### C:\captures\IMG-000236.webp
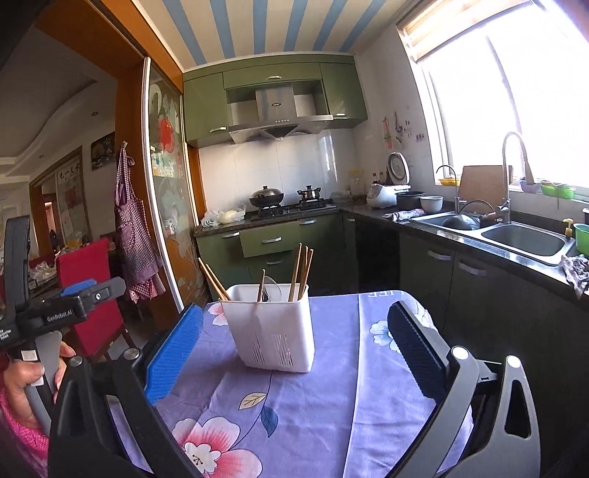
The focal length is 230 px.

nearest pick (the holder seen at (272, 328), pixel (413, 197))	The holder seen at (272, 328)
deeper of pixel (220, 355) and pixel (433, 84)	Pixel (433, 84)
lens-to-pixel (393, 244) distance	1138 mm
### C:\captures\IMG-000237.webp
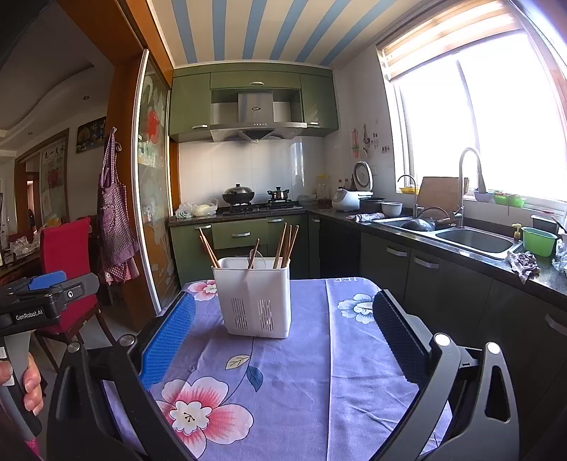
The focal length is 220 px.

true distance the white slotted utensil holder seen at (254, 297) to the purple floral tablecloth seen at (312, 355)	152 mm
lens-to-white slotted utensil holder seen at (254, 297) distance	386 mm
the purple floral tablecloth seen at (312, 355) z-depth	350 mm
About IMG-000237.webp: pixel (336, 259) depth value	1504 mm
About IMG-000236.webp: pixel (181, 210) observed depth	1643 mm
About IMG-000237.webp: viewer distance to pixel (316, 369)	312 mm
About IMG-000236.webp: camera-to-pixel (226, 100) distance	1741 mm
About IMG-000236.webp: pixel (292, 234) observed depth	1791 mm
